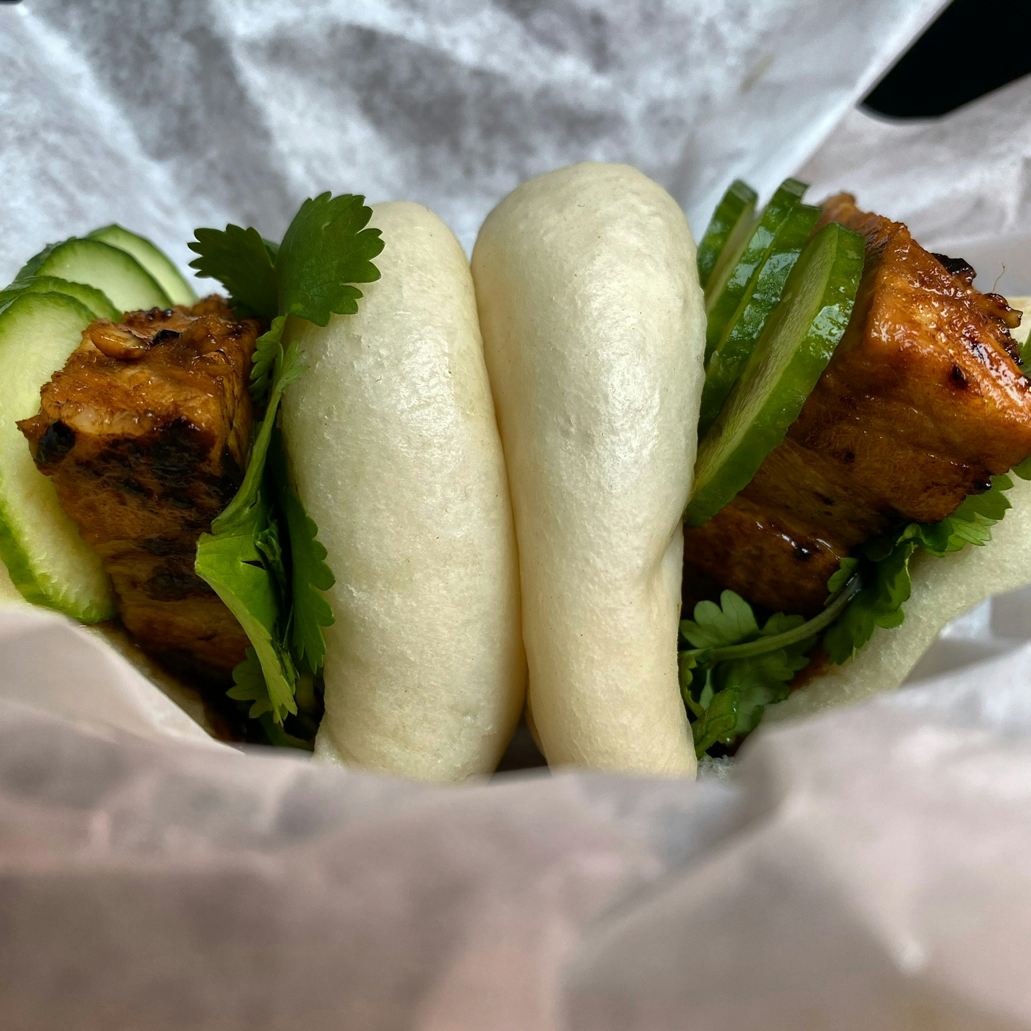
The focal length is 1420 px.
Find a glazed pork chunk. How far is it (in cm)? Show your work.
Pixel: (155, 464)
Edge pixels: (142, 312), (173, 662)
Size in the image = sqrt((173 - 142)^2 + (662 - 312)^2) = 351 px
Real size: about 4.8 cm
Depth = focal length * real size / size in the image = 1420 * 4.8 / 351 = 19.4 cm
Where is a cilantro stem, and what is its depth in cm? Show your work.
Pixel: (795, 633)
Edge pixels: (710, 662), (861, 586)
Size in the image = sqrt((861 - 710)^2 + (662 - 586)^2) = 169 px
Real size: about 2.6 cm
Depth = focal length * real size / size in the image = 1420 * 2.6 / 169 = 21.8 cm
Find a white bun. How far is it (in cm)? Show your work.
Pixel: (596, 449)
Edge pixels: (584, 164), (612, 766)
Size in the image = sqrt((612 - 584)^2 + (766 - 164)^2) = 603 px
Real size: about 8.5 cm
Depth = focal length * real size / size in the image = 1420 * 8.5 / 603 = 20.0 cm
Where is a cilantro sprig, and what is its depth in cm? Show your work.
Pixel: (268, 502)
Edge pixels: (268, 737), (305, 201)
Size in the image = sqrt((305 - 268)^2 + (737 - 201)^2) = 537 px
Real size: about 7.6 cm
Depth = focal length * real size / size in the image = 1420 * 7.6 / 537 = 20.1 cm
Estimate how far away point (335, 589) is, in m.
0.200
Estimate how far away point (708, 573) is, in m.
0.228
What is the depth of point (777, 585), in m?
0.223
